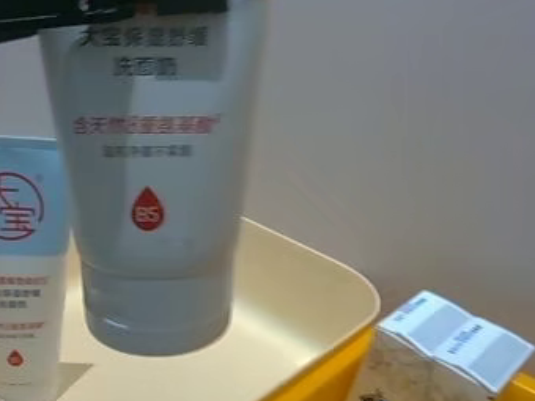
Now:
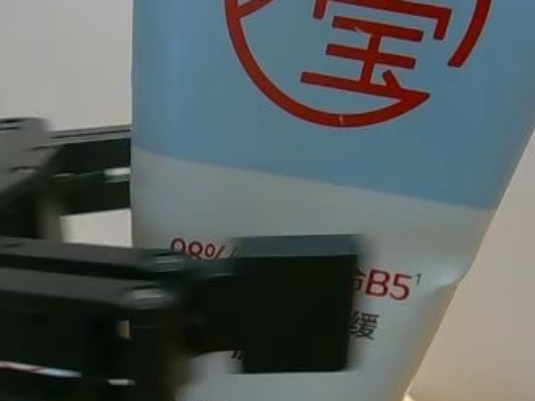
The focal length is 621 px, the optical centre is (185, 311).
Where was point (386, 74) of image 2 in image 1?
out of view
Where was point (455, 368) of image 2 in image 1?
[412, 252]
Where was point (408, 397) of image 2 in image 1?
[369, 281]
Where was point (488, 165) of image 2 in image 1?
out of view
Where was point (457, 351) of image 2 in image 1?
[413, 235]
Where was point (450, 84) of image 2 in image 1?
out of view
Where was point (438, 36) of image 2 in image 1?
out of view
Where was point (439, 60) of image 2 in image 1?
out of view
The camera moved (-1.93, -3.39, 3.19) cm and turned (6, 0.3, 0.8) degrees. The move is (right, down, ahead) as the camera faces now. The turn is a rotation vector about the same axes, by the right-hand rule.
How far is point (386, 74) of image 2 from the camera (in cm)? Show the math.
In image 1: out of view, so can't triangulate
Estimated depth ≈ 7.5 cm
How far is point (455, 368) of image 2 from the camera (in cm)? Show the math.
In image 1: (412, 252)
Lens distortion: small
Without the rotation = (412, 252) rotated by (-6, -0.3, -0.8) degrees = (407, 314)
Parallax in y = 314 - 368 = -54 px
Pixels from centre = 314 - 311 = 3 px
Depth = (focal length × move down - pixels from centre × move ahead) / parallax = (621 × (-3.39) - 3 × 3.19) / (-54) = (-2105.19 - 9.57) / (-54) = -2114.76 / (-54) = 39.2 cm
